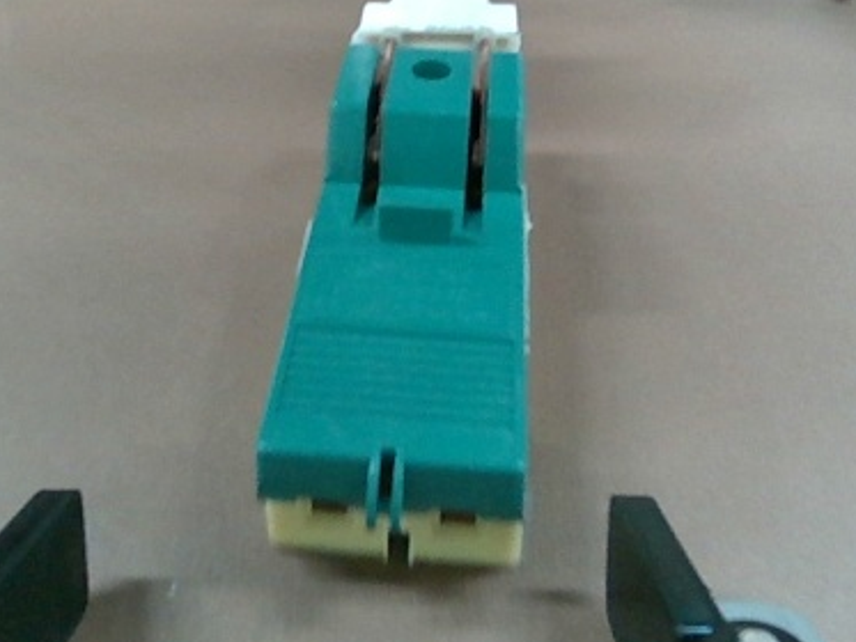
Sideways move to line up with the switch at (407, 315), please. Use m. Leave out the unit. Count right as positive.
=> 0.011
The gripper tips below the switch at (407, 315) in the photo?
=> yes
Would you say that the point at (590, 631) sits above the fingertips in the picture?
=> no
